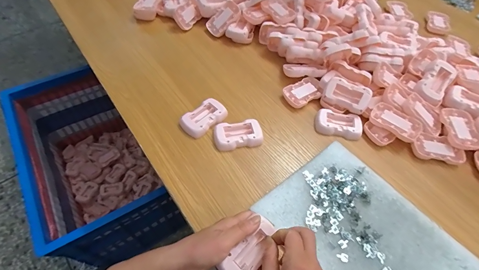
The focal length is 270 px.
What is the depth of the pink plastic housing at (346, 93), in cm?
51.8
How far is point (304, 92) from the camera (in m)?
0.549
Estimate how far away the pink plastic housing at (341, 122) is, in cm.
51.2
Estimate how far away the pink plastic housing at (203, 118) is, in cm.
49.8
